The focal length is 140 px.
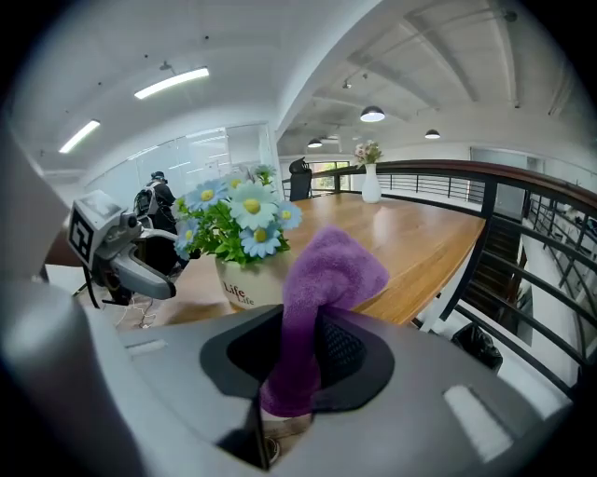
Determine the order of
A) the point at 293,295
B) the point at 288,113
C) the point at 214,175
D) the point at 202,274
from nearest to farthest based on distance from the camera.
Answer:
the point at 293,295 → the point at 202,274 → the point at 288,113 → the point at 214,175

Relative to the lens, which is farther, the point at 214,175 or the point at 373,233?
the point at 214,175

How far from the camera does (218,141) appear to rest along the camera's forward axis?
246.4cm

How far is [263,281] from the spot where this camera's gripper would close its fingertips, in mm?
70

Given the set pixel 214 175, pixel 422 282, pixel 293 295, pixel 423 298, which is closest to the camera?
pixel 293 295

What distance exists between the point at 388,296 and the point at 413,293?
41 mm

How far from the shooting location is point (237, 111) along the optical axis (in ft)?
7.728

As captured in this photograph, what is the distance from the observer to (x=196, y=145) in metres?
2.324

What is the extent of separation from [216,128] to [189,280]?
3618 mm

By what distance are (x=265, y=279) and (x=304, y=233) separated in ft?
0.908

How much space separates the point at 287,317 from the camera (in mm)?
92

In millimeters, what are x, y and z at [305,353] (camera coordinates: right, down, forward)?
(3, 91, 90)

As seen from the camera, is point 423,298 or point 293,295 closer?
point 293,295

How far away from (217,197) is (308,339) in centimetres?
16.9

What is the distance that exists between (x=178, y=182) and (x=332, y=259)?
3753 millimetres

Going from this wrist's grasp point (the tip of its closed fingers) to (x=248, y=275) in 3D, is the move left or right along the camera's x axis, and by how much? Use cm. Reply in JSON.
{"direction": "left", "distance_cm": 5.7}

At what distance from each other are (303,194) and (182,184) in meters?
2.861

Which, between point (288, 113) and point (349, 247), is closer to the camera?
point (349, 247)

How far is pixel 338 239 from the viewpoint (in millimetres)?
112

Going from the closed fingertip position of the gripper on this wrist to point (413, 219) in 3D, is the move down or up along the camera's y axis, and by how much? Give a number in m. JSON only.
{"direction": "up", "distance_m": 0.113}

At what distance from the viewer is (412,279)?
0.188m

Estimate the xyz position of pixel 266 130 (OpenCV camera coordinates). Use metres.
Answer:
(-0.801, -2.443, 2.749)

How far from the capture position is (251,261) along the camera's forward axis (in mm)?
162

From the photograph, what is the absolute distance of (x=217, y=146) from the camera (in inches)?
98.38

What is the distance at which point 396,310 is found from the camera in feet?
0.487

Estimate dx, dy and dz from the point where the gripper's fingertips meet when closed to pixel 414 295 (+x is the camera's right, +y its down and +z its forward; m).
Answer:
(0.170, 0.032, 0.054)

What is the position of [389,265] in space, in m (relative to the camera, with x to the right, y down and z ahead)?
(0.162, 0.054, 0.231)
